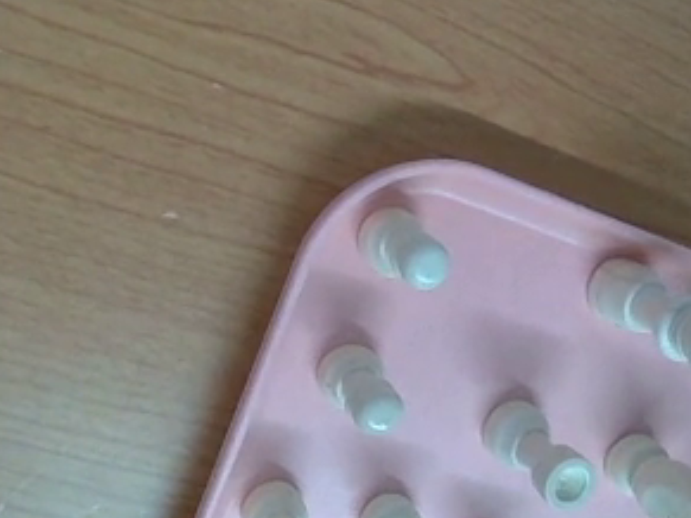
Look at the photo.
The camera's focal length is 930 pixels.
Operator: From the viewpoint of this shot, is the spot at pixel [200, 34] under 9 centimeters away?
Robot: Nope.
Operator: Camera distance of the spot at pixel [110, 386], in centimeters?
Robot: It's 21.8 centimeters away.
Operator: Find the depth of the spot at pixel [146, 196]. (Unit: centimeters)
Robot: I'd say 20.9 centimeters.
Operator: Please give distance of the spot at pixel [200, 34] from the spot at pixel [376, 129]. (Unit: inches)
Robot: About 1.8 inches apart.
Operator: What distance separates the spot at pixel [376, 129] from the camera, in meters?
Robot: 0.221 meters, roughly.
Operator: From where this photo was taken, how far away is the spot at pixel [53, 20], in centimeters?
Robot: That's 19.4 centimeters.
